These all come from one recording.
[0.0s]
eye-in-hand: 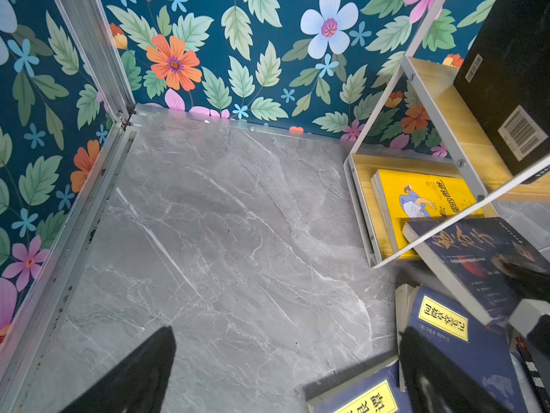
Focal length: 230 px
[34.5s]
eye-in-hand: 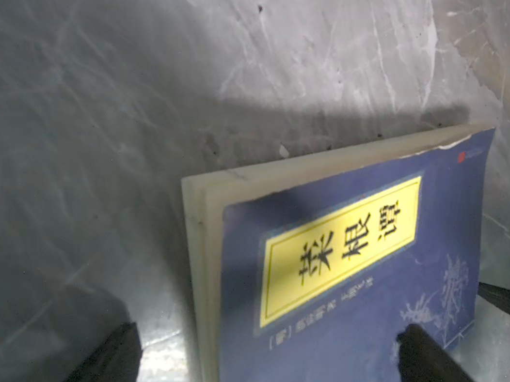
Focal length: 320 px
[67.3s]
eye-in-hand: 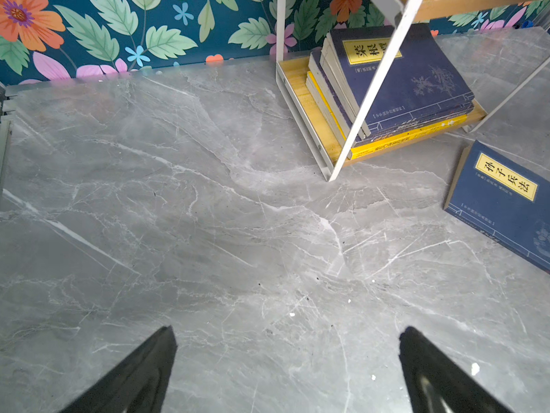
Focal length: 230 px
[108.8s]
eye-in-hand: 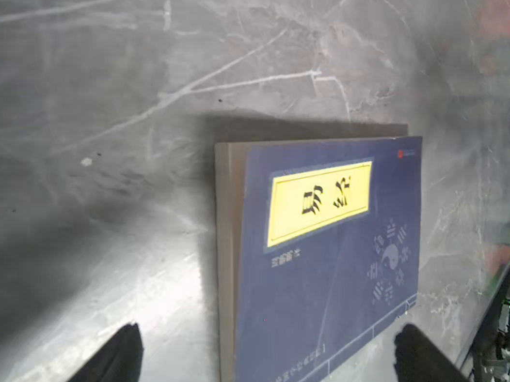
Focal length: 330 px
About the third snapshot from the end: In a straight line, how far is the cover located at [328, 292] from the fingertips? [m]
0.038 meters
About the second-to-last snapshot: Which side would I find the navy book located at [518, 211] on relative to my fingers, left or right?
right
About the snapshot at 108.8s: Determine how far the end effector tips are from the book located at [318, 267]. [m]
0.090 meters
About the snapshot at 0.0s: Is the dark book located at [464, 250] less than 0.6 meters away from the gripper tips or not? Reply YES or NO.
YES
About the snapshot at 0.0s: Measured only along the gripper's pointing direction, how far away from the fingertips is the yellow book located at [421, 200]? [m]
0.301 meters
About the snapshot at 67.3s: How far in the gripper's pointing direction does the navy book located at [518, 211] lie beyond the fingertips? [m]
0.236 meters
